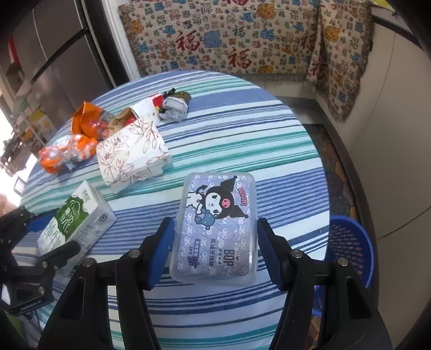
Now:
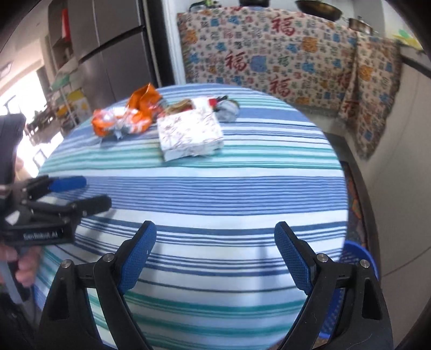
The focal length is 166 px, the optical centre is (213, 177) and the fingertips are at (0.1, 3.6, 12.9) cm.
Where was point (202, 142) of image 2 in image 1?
[146, 165]
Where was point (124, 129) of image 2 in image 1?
[73, 159]
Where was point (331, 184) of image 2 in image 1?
[307, 181]
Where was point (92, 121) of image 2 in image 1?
[40, 163]
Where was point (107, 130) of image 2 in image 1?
[57, 166]
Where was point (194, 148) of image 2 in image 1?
[138, 174]
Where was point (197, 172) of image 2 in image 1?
[150, 199]
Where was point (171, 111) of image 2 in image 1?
[116, 124]
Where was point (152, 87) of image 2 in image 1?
[89, 104]
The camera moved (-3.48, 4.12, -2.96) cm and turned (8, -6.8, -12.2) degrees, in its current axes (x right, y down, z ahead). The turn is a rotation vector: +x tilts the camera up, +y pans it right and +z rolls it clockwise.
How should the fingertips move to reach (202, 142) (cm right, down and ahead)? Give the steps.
Match in image 1: (146, 165)
Lens distortion: small
Corrected for the turn = (146, 165) rotated by (-8, 6.8, 12.2) degrees = (170, 177)
Parallax in y = 177 - 142 = 35 px
Pixels from centre = 177 - 177 = 0 px
Depth = (focal length * move down - pixels from centre * move ahead) / parallax = (166 * 4.12 - 0 * (-2.96)) / 35 = (683.92 - 0) / 35 = 683.92 / 35 = 19.5 cm
Right of the camera = (x - centre x) * depth / focal length = (202 - 213) * 19.5 / 166 = -1.3 cm
Down from the camera = (y - centre y) * depth / focal length = (142 - 177) * 19.5 / 166 = -4.1 cm
Offset = (right, down, depth) - fingertips = (-1.3, -4.1, 19.5) - (0.1, 3.6, 12.9) = (-1.4, -7.7, 6.6) cm
Would closing now pinch that exact spot? no
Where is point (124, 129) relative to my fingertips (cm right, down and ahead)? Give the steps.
Match in image 1: (73, 159)
Lens distortion: too large to triangulate
Depth by eye ≈ 25.4 cm
Right of the camera ≈ -15.7 cm
Down from the camera ≈ -8.5 cm
Offset = (right, down, depth) - fingertips = (-15.7, -8.5, 25.4) - (0.1, 3.6, 12.9) = (-15.8, -12.1, 12.5) cm
Would closing now pinch that exact spot? no
